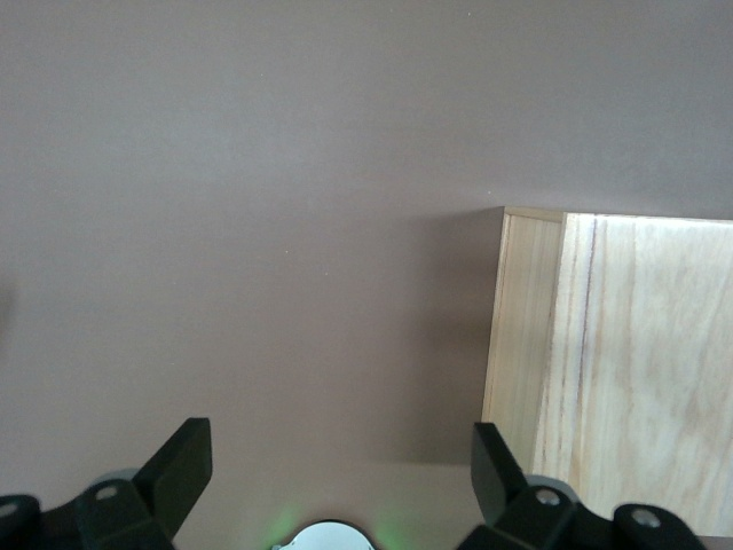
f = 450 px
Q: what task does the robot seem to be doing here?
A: Hard to say for sure, but the open gripper is near a pale wooden box-like object, so it may be approaching it or getting ready to move.
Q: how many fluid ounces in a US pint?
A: There are 16 US fluid ounces in a US pint.
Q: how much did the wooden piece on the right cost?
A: Can't tell its price from a photo.
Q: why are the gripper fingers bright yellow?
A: They aren't yellow, the gripper fingers are black.
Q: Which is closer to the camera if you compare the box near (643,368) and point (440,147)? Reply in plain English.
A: The box near (643,368), I think.
